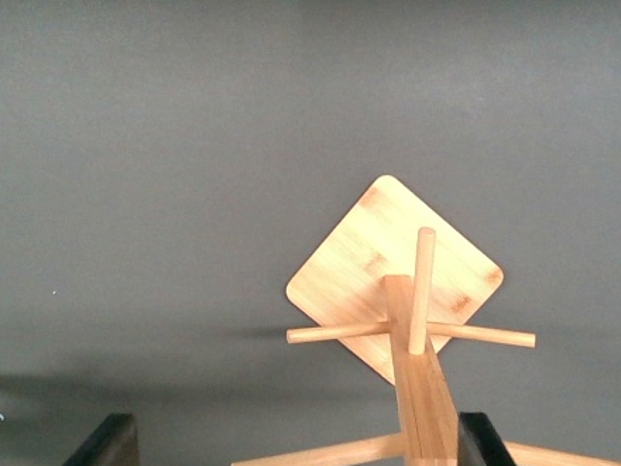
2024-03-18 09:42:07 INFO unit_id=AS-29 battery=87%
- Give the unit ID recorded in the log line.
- AS-29
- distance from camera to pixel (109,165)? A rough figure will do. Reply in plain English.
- It's about 57 centimeters away.
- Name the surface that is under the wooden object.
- A plain grey surface
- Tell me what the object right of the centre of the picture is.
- It is a wooden stand with pegs sticking out of its post.
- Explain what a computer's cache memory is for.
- It keeps frequently used data close to the processor so it can be reached faster.
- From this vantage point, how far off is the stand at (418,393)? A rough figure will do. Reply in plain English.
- Its depth is about 28 centimeters.
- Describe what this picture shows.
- A wooden stand with a square base and several pegs is seen against a plain grey surface, with dark gripper tips at the bottom edge.
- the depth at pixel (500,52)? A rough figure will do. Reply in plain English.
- 52 centimeters from the camera.
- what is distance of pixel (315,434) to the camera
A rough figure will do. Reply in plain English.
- Roughly 59 centimeters from the viewpoint.
